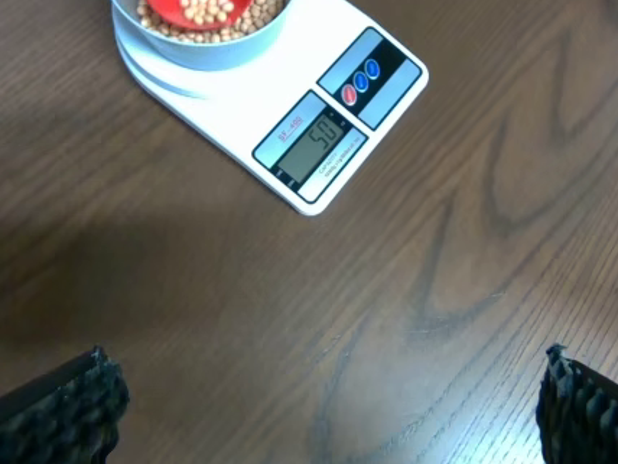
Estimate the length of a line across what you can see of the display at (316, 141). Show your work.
Actual span ≈ 5.2 cm
Opposite edges: (289, 174), (334, 121)
Apparent span = √((334 - 289)² + (174 - 121)²) = 70 px
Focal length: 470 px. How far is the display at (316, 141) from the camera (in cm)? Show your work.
Depth = focal length × actual span / apparent span = 470 × 5.2 / 70 = 34.9 cm
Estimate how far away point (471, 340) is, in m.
0.326
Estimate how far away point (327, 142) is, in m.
0.335
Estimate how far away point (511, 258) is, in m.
0.347
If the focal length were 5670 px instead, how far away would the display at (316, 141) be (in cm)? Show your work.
Depth = focal length × actual span / apparent span = 5670 × 5.2 / 70 = 421.2 cm
